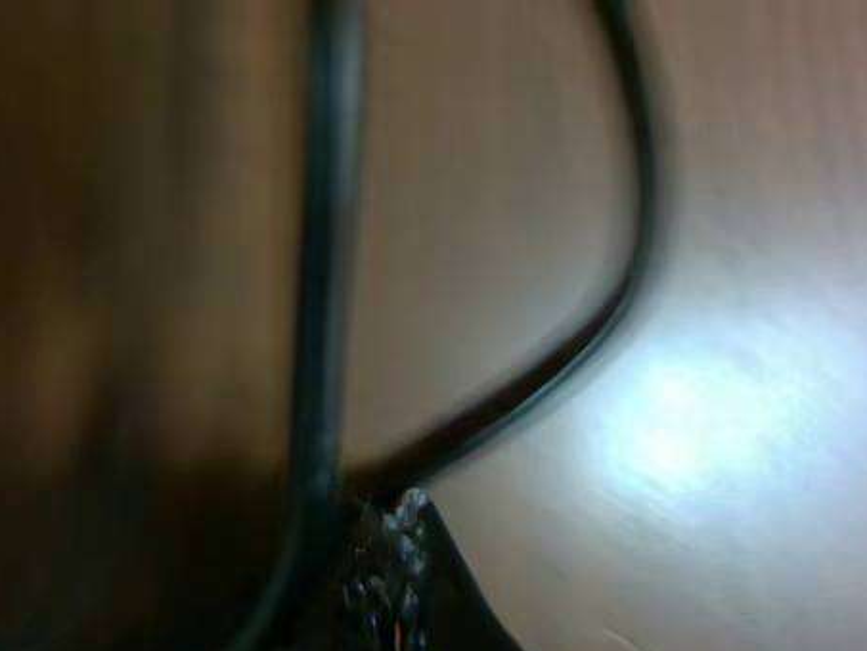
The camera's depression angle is 82°.
